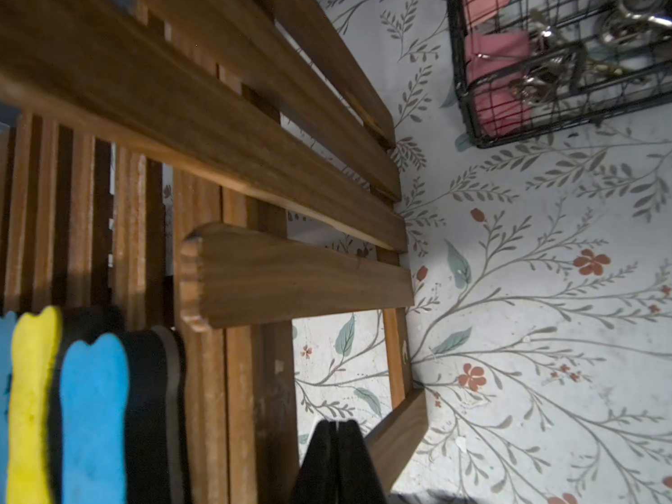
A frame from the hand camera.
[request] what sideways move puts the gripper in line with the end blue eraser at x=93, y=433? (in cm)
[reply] left: 7.2 centimetres
